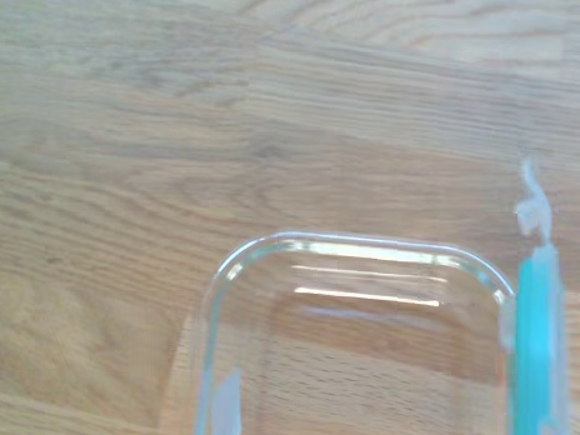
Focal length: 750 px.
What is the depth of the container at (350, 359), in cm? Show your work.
Actual size ≈ 14.2 cm
Opposite edges: (191, 362), (506, 367)
Size in pixels = √((506 - 191)² + (367 - 362)²) = 315 px
Distance from the camera = focal length × actual size / size in pixels = 750 × 14.2 / 315 = 33.8 cm
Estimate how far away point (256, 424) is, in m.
0.332
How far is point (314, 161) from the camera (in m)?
0.361
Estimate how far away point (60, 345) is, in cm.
33.9
